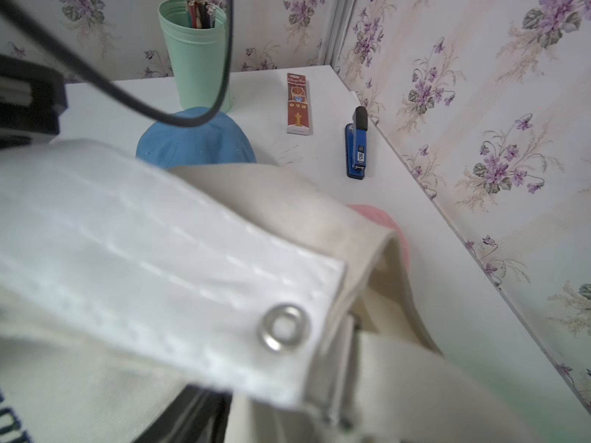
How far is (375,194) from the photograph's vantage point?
1.646 ft

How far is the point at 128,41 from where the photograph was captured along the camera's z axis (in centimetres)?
55.0

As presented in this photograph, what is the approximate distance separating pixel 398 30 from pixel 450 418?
676 millimetres

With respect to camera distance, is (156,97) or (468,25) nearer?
(468,25)

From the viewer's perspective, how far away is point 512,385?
1.171 ft

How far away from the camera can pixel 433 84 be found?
0.492 m

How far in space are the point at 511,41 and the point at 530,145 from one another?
0.153 m

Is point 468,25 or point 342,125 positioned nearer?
point 468,25

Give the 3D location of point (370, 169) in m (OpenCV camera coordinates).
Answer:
(0.166, -0.106, 0.535)

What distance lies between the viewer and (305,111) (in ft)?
1.880

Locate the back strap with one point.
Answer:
[143, 249]

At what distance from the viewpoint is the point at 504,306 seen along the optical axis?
0.420 metres

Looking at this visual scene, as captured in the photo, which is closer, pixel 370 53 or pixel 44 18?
pixel 44 18

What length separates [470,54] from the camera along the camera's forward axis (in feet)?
1.382

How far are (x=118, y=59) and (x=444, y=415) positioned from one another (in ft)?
2.502

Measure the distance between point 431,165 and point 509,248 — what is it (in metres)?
0.211

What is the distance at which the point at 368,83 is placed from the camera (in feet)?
2.114

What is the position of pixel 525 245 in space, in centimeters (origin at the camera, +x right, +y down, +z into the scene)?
(39.8, 3.9, 40.8)
